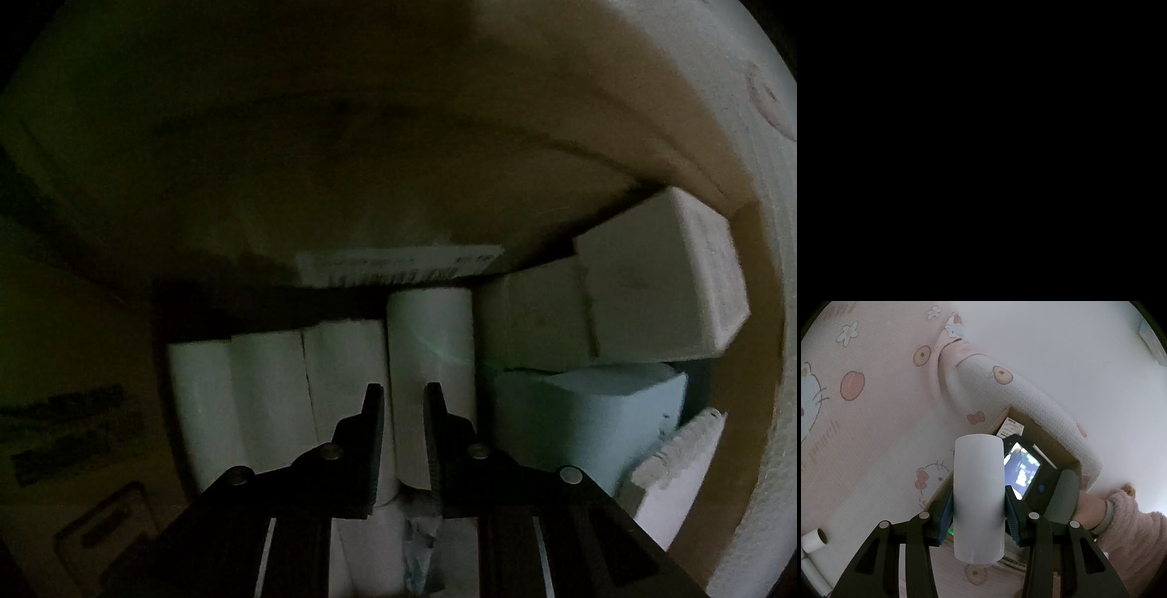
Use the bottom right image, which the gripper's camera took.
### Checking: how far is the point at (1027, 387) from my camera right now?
Approx. 12.4 inches.

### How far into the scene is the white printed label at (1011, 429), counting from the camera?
Approx. 11.7 inches.

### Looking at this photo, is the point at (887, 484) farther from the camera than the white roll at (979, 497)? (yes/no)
Yes.

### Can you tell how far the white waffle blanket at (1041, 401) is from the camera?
Approx. 12.3 inches.

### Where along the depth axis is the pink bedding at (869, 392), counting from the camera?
Approx. 8.8 inches.

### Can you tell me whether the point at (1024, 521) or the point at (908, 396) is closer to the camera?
The point at (1024, 521).

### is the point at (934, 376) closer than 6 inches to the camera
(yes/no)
No.

